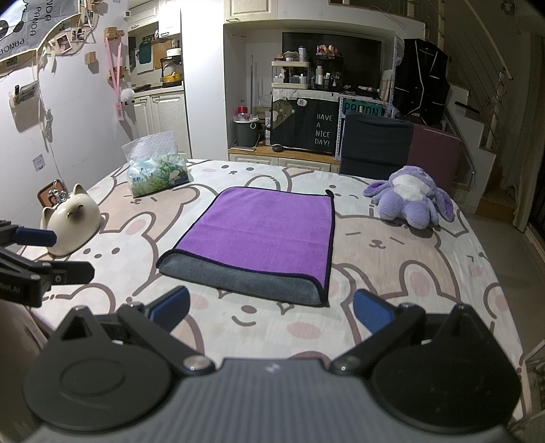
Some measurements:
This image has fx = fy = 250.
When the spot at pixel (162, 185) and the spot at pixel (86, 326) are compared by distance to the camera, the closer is the spot at pixel (86, 326).
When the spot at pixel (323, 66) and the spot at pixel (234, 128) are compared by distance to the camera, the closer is the spot at pixel (323, 66).
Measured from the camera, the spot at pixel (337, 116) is 2.00 meters away.
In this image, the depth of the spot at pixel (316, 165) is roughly 2.24 meters.
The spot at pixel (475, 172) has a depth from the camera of 1.78 meters.
